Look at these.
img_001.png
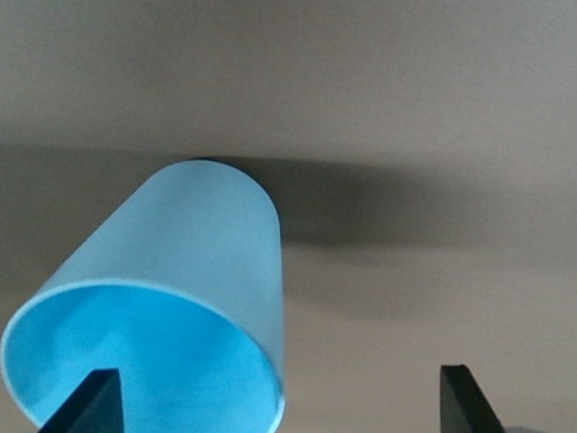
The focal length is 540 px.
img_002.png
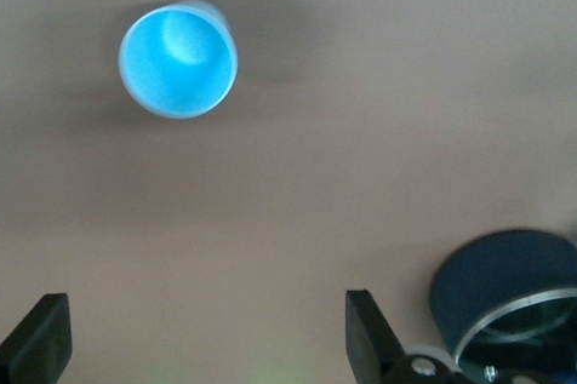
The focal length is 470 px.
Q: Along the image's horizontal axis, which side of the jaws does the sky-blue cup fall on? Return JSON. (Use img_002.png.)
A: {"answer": "left"}
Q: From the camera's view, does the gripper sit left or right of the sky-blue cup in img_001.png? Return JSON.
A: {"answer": "right"}
